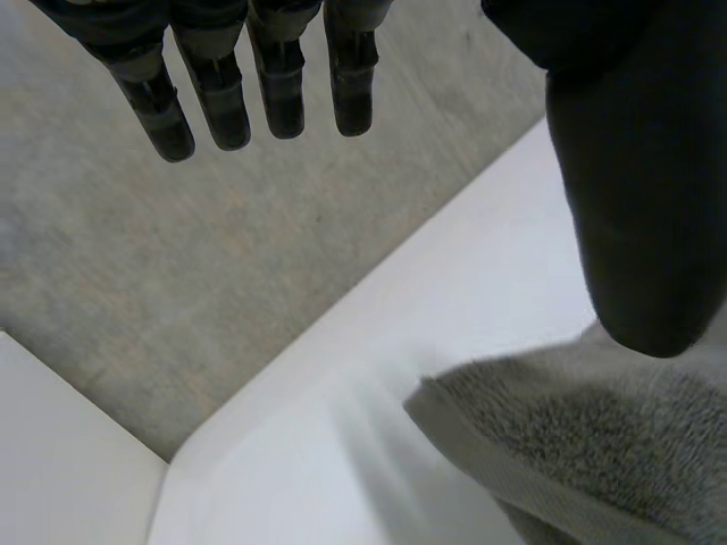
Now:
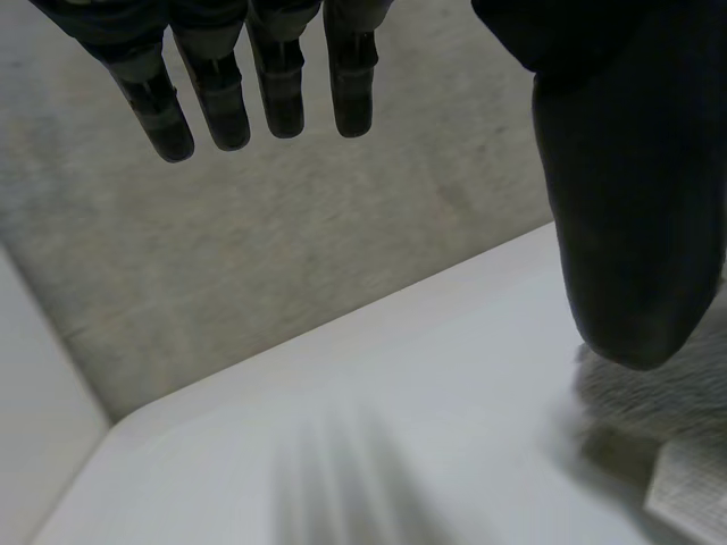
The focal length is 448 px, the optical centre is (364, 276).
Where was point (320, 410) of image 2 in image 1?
[403, 368]
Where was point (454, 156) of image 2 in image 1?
[440, 56]
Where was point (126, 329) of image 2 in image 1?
[148, 356]
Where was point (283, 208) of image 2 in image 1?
[273, 171]
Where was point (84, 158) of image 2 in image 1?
[34, 181]
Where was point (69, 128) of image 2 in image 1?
[4, 152]
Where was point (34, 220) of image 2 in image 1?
[4, 269]
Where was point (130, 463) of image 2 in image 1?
[205, 495]
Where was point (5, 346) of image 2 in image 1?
[20, 414]
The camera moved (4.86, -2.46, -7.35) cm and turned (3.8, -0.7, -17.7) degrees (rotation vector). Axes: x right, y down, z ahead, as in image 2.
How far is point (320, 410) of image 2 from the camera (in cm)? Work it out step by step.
Same point in image 1: (403, 368)
Lens distortion: small
Corrected for the turn = (403, 368) rotated by (-3.8, 0.7, 17.7) degrees = (374, 408)
Parallax in x = 374 − 320 = 54 px
Pixels from centre = 374 − 364 = 10 px
Depth = (focal length × move right − pixels from centre × move ahead) / parallax = (448 × 4.86 − 10 × (-7.35)) / 54 = (2177.28 − (-73.5)) / 54 = 2250.78 / 54 = 41.7 cm
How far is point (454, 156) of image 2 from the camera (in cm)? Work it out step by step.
Same point in image 1: (440, 56)
Lens distortion: small
Corrected for the turn = (440, 56) rotated by (-3.8, 0.7, 17.7) degrees = (501, 124)
Parallax in x = 501 − 454 = 47 px
Pixels from centre = 501 − 364 = 137 px
Depth = (focal length × move right − pixels from centre × move ahead) / parallax = (448 × 4.86 − 137 × (-7.35)) / 47 = (2177.28 − (-1006.95)) / 47 = 3184.23 / 47 = 67.7 cm
